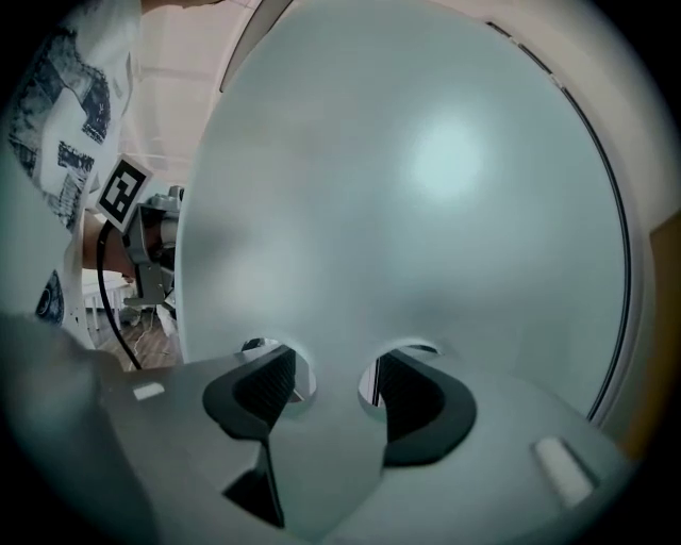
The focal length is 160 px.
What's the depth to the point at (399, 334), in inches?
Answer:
3.0 in.
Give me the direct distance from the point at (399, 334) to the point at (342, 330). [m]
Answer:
It comes to 0.029 m.
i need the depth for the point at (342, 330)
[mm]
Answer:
Maybe 76 mm.
